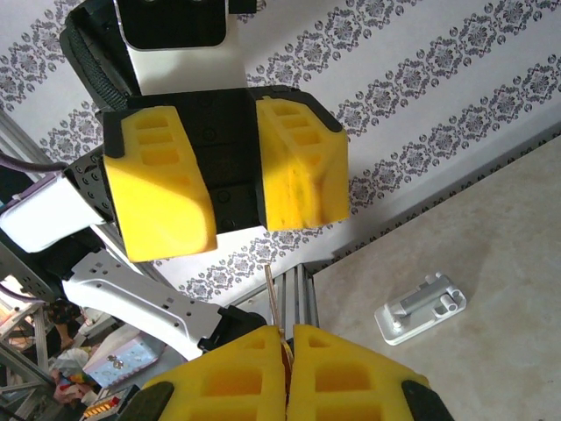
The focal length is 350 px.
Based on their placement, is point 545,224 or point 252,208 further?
point 545,224

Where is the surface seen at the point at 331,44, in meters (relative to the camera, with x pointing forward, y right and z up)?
(0.581, 0.087, 0.288)

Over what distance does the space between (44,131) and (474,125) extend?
0.805 meters

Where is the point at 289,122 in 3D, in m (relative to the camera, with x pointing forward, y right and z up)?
(0.129, 0.003, 0.034)

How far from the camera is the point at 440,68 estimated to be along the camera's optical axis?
1.945 feet

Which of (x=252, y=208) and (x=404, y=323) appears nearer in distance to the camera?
(x=252, y=208)

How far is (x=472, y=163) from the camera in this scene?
0.656 meters

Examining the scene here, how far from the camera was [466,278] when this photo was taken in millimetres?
448

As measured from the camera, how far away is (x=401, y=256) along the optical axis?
0.565 m

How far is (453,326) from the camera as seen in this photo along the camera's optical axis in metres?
0.403

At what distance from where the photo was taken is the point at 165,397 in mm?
59

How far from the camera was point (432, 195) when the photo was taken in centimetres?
68.3

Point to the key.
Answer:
(270, 292)

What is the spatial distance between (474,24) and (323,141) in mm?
613

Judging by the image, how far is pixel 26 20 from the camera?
0.573 m

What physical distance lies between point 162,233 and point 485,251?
0.484 m

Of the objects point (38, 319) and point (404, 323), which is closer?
point (404, 323)

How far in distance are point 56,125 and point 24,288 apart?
349 mm
